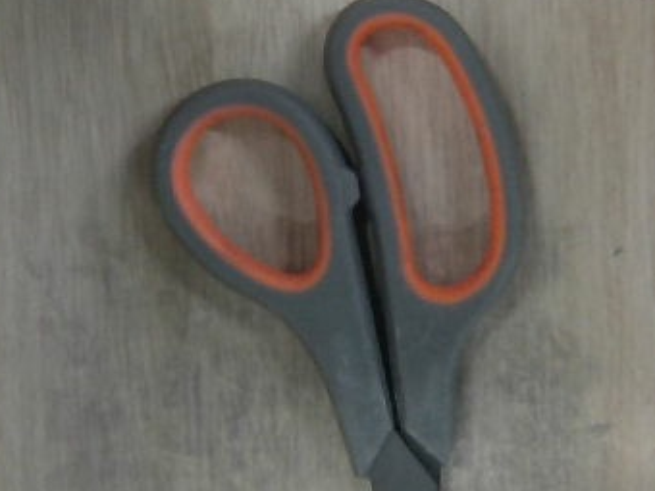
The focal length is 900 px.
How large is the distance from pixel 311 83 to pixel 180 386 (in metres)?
0.075

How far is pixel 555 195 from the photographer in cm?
19.9

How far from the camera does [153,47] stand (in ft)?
0.653

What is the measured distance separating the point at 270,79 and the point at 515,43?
0.055 metres

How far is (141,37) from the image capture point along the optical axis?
0.199 m

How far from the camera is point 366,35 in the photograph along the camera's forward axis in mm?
194

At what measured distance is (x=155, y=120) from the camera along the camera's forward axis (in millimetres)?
201

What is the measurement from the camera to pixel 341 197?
194mm

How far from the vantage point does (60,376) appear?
209mm

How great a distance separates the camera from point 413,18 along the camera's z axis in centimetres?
19.2

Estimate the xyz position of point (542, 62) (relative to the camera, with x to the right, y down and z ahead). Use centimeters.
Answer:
(4.8, -4.1, 19.5)

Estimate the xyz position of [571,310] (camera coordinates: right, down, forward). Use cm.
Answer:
(5.6, 1.5, 20.2)

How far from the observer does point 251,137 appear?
20.0cm

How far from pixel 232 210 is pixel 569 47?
83mm

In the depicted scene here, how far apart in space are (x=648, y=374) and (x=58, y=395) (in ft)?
0.446

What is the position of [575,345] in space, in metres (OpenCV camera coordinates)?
(0.057, 0.023, 0.203)

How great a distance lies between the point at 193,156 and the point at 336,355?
0.178 feet
